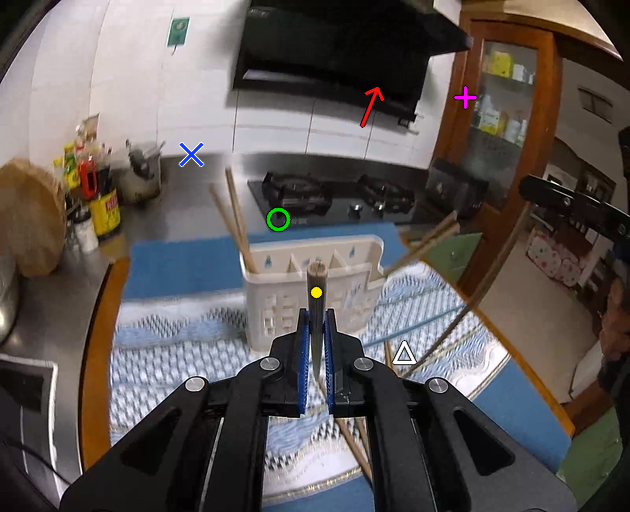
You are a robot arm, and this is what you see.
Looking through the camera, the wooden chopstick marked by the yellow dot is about 100 millimeters away.
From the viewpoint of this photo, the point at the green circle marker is 706 millimeters away.
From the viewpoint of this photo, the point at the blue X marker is 808 millimeters away.
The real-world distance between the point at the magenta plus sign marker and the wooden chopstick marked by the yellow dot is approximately 1580 millimeters.
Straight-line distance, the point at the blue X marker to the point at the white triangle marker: 962 millimeters.
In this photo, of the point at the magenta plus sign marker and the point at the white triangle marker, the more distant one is the point at the magenta plus sign marker.
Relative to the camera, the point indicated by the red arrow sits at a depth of 882 millimeters.
